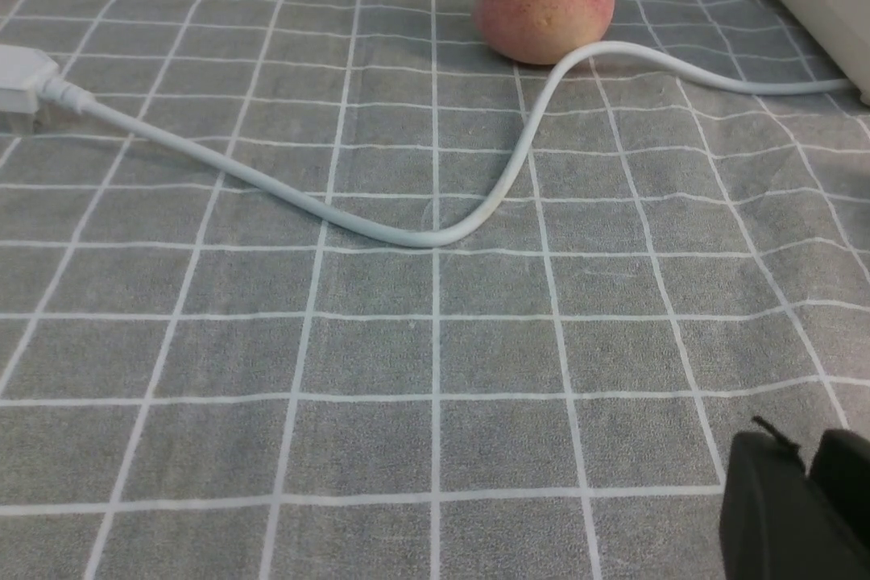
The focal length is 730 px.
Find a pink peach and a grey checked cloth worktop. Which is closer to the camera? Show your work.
Pink peach: pixel (543, 28), depth ≈ 38.9 cm
Grey checked cloth worktop: pixel (316, 337), depth ≈ 25.8 cm
Depths: 25.8 < 38.9
Closer: grey checked cloth worktop
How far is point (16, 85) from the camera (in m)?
0.300
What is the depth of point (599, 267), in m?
0.312
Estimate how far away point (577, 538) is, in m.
0.220
